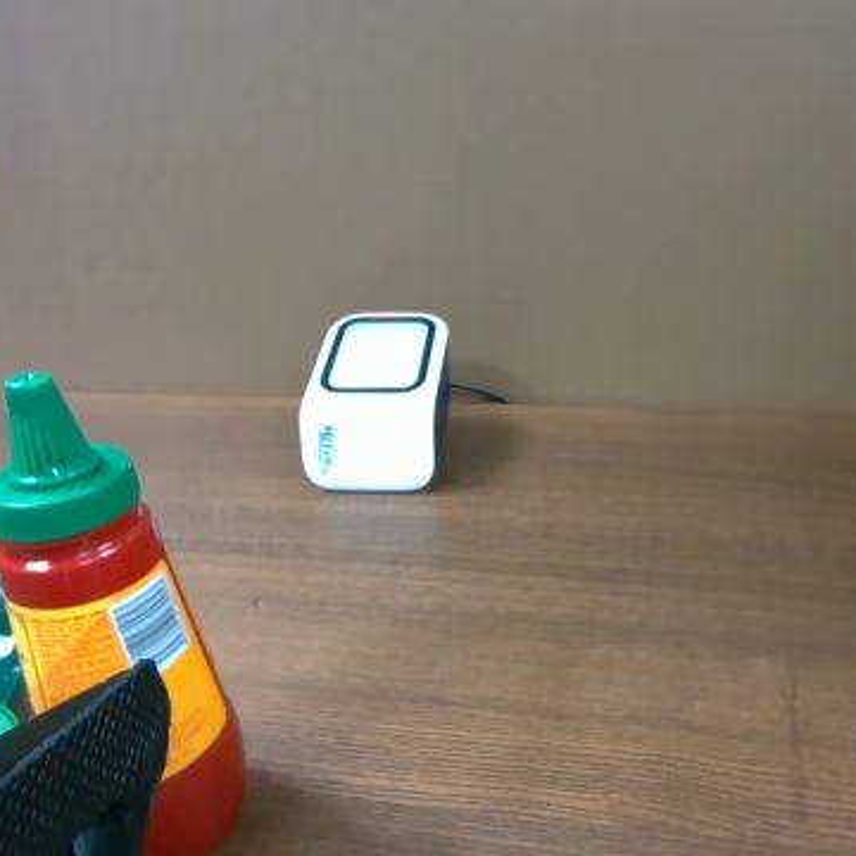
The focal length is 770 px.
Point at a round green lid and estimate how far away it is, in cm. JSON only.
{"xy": [63, 488], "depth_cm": 22.0}
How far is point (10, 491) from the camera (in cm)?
21.8
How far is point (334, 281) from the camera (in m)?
0.62
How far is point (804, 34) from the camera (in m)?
0.51
